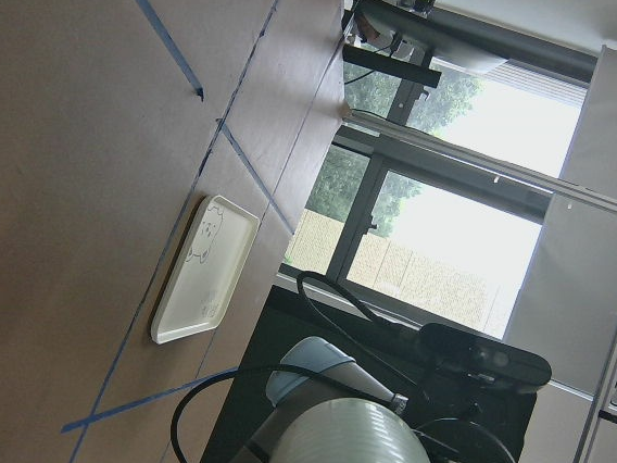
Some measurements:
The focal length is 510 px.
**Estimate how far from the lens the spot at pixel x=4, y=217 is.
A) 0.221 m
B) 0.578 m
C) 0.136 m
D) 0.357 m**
D

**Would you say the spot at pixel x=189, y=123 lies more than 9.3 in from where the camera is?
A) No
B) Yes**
B

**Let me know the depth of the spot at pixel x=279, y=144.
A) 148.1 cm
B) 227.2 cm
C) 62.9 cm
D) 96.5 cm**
D

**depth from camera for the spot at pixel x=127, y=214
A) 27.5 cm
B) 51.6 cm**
B

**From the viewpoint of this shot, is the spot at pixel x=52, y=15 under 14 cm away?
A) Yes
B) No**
B

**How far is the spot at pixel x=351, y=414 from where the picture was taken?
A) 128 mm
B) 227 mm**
B

